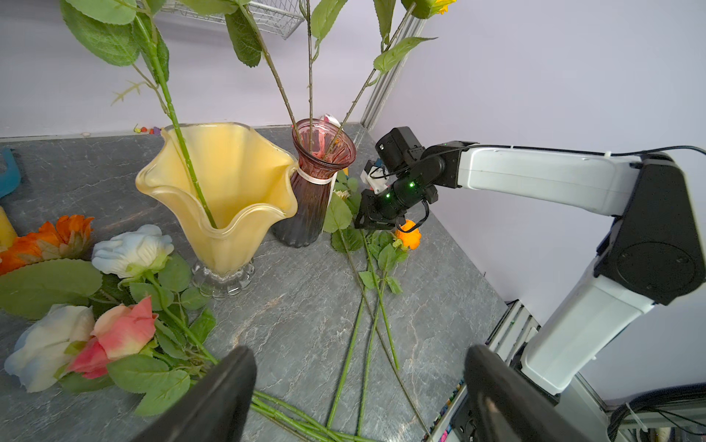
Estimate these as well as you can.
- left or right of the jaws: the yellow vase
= left
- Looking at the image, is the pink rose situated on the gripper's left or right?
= left
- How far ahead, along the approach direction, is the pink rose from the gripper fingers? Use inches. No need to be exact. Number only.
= 5
